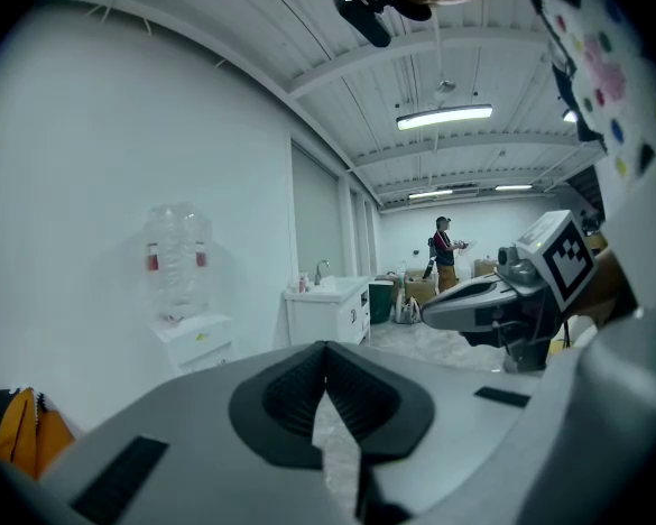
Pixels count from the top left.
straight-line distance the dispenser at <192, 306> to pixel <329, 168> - 285 cm
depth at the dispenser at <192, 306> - 55 cm
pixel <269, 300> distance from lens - 126 cm
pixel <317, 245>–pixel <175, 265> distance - 183 cm
